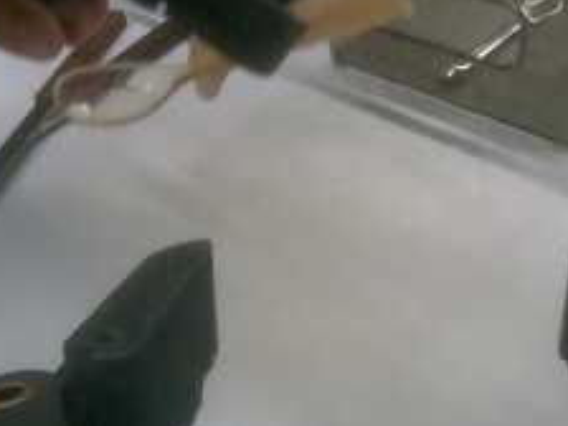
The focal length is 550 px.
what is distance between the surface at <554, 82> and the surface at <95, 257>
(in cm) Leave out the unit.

21.1

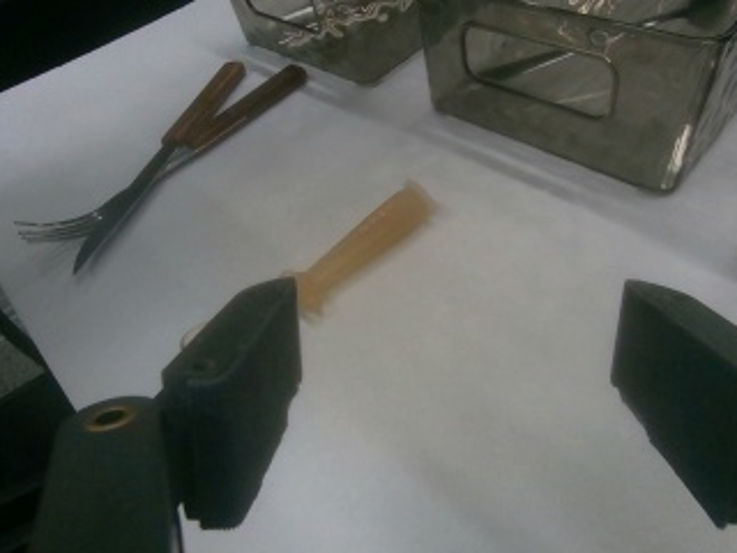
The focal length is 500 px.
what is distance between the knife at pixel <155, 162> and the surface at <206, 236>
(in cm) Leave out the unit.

8.1

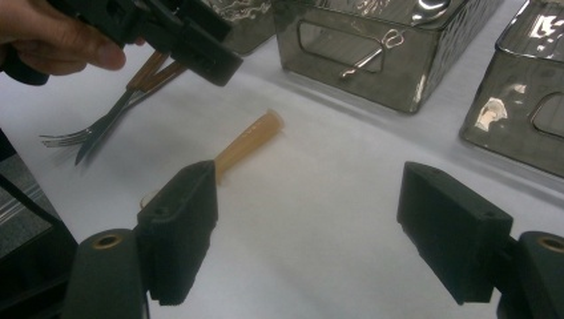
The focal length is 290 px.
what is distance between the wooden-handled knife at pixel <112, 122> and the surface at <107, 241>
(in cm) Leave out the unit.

26.4

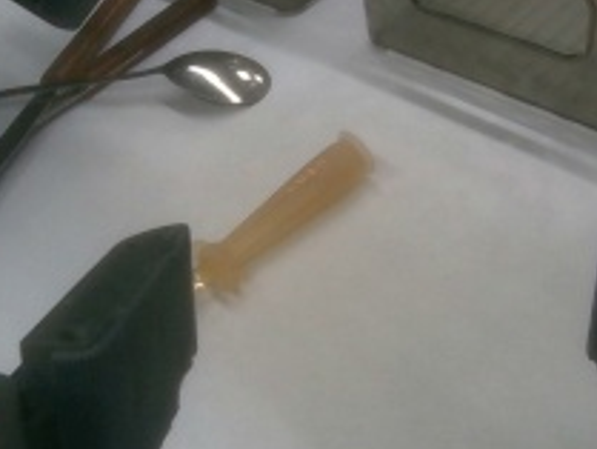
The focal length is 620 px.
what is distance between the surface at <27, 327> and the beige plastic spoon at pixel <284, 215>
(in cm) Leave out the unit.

10.6

